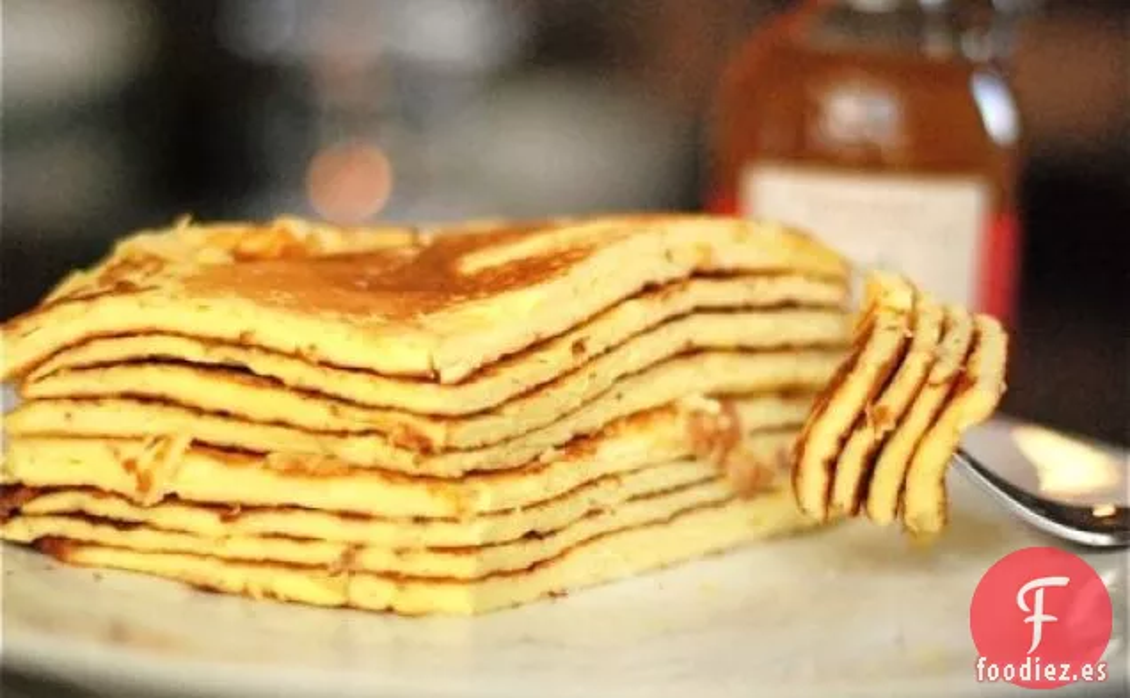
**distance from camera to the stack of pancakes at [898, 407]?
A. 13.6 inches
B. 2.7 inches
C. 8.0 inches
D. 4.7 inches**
A

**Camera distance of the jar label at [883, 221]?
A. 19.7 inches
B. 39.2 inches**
A

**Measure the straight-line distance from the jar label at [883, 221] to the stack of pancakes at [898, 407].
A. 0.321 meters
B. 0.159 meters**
B

